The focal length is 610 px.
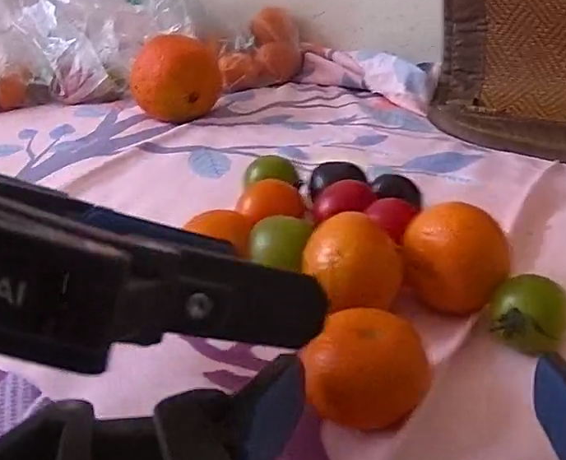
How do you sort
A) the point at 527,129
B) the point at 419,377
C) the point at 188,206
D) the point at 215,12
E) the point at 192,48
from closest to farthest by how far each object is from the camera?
the point at 419,377
the point at 188,206
the point at 527,129
the point at 192,48
the point at 215,12

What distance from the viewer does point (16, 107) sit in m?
0.50

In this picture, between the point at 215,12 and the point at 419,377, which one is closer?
the point at 419,377

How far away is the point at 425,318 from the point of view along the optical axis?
0.718ft

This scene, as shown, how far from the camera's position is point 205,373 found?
20.7cm

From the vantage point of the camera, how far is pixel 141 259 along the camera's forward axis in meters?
0.11

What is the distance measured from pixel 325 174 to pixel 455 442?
15.3 centimetres

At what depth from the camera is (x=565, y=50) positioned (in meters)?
0.41

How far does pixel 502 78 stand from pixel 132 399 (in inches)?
14.63

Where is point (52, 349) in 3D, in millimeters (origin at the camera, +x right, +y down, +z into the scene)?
(-36, 18, 90)

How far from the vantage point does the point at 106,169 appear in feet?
1.17

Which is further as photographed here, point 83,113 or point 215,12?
point 215,12

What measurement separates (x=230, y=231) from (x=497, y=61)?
30.1 cm

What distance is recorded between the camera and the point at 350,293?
20.3 cm

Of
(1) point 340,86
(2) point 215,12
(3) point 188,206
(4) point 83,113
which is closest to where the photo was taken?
(3) point 188,206

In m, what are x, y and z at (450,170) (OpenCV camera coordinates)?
(0.095, -0.034, 0.340)

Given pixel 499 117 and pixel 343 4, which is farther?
pixel 343 4

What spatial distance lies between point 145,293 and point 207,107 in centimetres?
33.9

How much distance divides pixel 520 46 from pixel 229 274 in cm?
39.0

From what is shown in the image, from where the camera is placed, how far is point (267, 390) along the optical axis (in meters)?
0.11

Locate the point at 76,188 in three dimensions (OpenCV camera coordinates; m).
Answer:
(-0.118, -0.023, 0.336)

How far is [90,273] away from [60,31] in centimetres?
47.6

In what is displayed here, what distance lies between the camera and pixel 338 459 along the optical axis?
168mm
